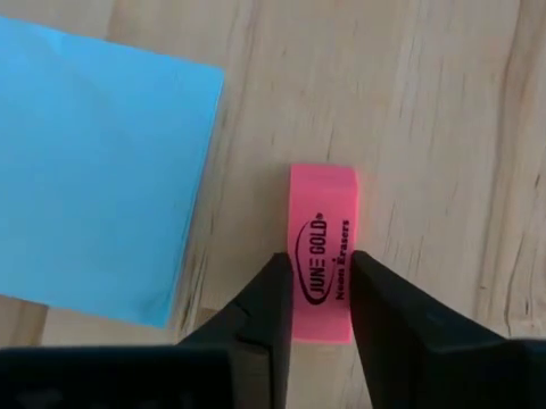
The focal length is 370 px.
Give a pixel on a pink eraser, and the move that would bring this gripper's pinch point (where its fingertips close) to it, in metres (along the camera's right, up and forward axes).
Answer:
(323, 199), offset (-0.002, 0.020, -0.022)

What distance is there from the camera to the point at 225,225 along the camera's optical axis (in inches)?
3.54

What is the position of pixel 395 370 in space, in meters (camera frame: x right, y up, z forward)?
(0.023, -0.031, 0.069)

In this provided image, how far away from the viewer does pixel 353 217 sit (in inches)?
3.42

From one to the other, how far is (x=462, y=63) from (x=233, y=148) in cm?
6.1

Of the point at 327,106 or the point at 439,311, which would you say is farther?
the point at 327,106

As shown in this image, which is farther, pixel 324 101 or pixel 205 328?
pixel 324 101

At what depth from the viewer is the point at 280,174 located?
0.296ft

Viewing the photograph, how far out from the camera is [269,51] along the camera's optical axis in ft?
0.299

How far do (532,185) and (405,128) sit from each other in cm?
3.7

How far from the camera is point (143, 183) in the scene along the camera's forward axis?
0.291 feet

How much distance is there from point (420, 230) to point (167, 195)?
61mm

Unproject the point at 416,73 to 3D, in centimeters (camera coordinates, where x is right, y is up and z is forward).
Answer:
(3.6, 3.3, 9.1)

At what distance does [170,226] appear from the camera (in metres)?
0.088

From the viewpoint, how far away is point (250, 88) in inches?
3.59

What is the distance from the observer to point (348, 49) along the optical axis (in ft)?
0.299
